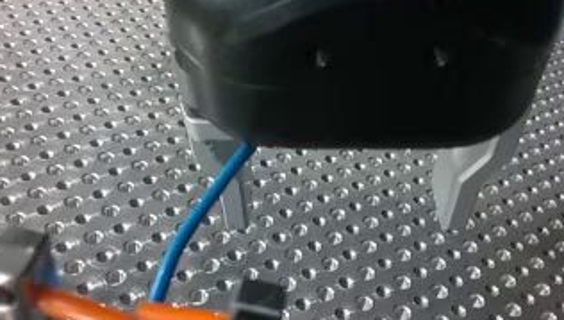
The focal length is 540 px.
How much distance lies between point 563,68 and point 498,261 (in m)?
0.314

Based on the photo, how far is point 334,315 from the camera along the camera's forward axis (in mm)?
264

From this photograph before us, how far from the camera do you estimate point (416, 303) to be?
0.282 metres

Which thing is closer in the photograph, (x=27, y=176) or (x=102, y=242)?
(x=102, y=242)

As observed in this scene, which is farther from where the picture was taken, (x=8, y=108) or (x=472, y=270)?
(x=8, y=108)

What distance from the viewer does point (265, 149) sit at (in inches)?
13.98

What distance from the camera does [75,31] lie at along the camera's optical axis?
43.1 centimetres

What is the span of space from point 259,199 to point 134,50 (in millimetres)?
180

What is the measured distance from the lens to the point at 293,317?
0.846ft

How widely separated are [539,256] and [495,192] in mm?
59

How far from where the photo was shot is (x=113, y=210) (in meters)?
0.297

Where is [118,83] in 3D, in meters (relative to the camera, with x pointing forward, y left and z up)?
(0.388, 0.114, 0.053)

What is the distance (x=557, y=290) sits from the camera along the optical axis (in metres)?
0.299

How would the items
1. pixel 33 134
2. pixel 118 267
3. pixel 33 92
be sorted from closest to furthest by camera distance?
pixel 118 267
pixel 33 134
pixel 33 92

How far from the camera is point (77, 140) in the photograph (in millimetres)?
333

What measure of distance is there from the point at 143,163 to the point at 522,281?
230mm

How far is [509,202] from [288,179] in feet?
0.494

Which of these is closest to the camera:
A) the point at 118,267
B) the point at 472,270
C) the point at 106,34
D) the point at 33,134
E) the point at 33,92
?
the point at 118,267

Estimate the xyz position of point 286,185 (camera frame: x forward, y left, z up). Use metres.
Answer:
(0.332, -0.003, -0.015)

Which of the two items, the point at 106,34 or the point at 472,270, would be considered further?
the point at 106,34

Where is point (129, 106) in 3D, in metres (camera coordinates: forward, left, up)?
(0.370, 0.102, 0.036)

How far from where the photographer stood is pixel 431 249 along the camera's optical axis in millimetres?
309

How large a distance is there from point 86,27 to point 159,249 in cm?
23.8
